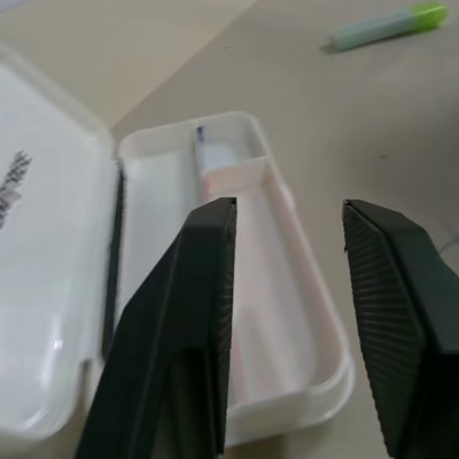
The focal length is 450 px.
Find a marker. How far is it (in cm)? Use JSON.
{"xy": [425, 16], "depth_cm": 41.4}
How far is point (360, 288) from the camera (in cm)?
8.5
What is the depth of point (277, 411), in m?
0.150
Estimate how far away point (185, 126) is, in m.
0.297
